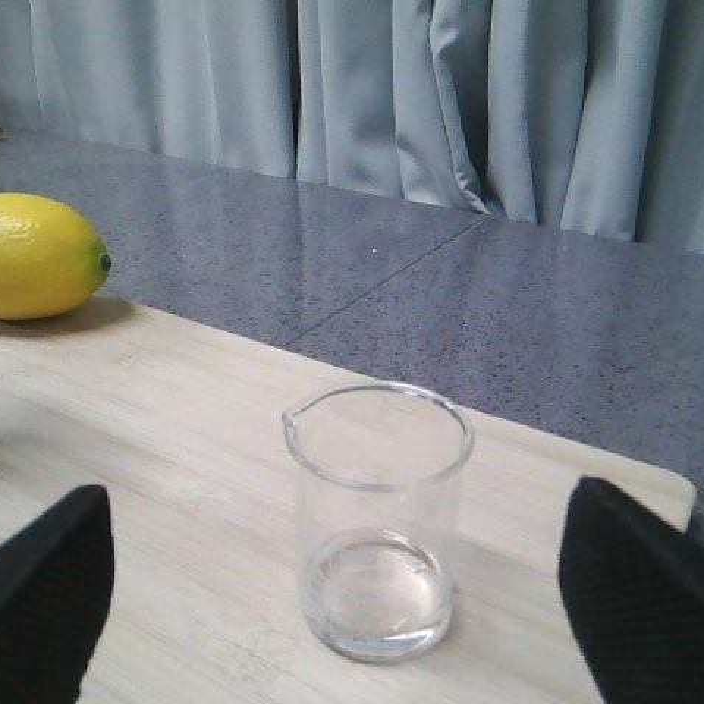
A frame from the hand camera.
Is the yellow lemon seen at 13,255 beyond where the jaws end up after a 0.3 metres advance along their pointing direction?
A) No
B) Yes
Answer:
A
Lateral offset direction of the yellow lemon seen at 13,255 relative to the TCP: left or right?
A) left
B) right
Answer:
A
